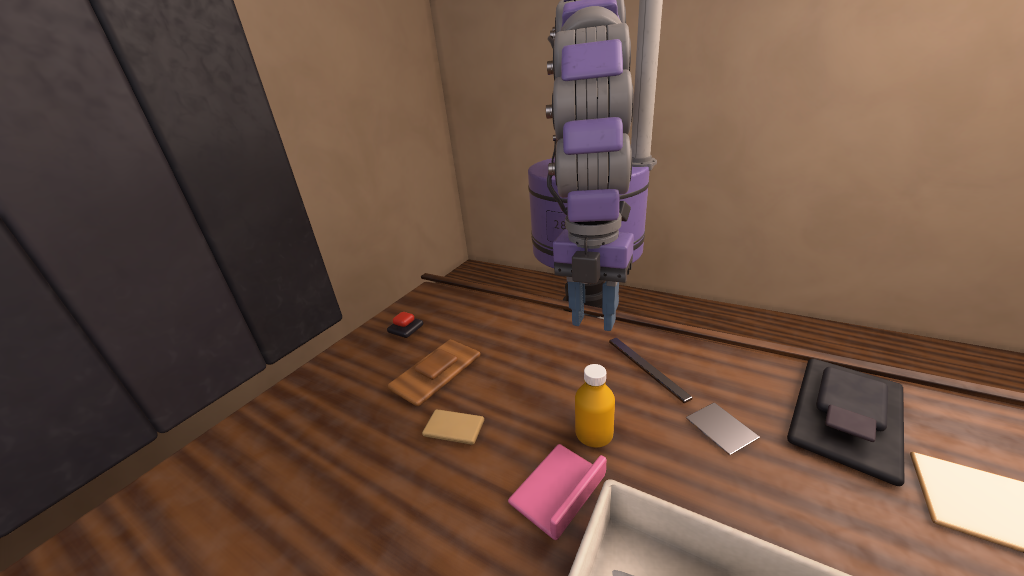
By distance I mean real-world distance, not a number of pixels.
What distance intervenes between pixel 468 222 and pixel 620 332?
7.410ft

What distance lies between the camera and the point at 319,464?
2.238 ft

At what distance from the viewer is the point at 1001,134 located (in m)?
1.530

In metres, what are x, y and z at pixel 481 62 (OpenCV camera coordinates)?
(-0.184, -1.359, 2.407)

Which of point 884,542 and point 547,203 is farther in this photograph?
point 547,203

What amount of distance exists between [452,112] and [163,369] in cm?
234.1

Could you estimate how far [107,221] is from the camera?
648 millimetres

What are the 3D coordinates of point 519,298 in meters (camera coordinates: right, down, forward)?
(0.021, 0.029, 1.099)

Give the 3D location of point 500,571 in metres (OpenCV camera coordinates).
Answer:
(-0.015, 0.364, 0.513)

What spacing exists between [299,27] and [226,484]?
1902 millimetres

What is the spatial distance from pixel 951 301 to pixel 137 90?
2.912m

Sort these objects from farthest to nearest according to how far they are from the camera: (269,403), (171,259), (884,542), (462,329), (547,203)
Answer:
(547,203) → (462,329) → (269,403) → (171,259) → (884,542)

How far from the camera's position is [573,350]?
89.3 cm

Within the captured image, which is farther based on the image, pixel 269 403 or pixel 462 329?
pixel 462 329

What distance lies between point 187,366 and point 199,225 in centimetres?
27.7

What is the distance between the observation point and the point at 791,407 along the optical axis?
703 millimetres

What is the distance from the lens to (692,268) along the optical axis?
235.4cm

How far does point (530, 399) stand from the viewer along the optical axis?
30.44 inches

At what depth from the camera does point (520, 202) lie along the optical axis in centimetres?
272.5

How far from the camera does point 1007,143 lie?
1533 mm

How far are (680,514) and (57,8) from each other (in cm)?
108.2

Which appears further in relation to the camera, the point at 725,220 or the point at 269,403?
the point at 725,220

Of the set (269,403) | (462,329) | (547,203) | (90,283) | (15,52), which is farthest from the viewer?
(547,203)
